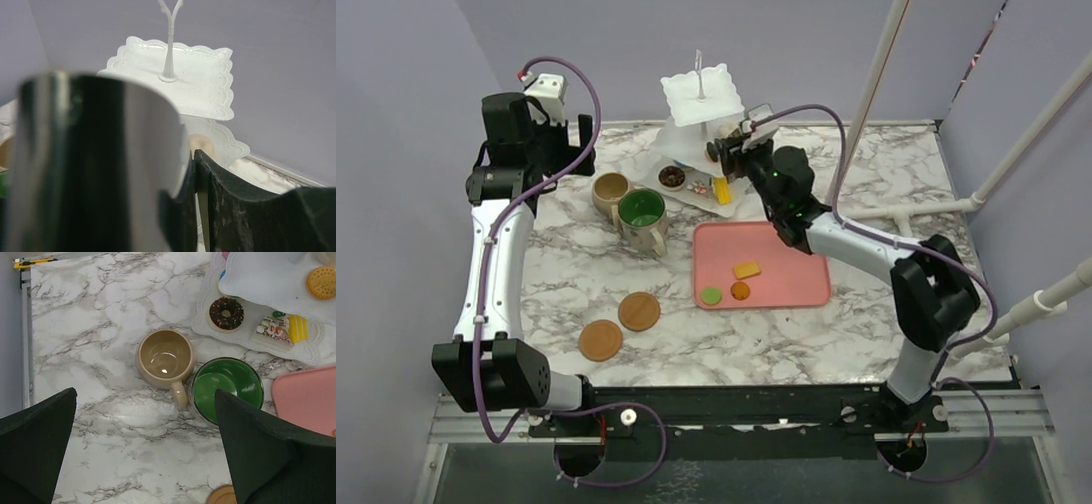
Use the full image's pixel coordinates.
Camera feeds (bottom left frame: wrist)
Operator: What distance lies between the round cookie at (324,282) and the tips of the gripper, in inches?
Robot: 13.3
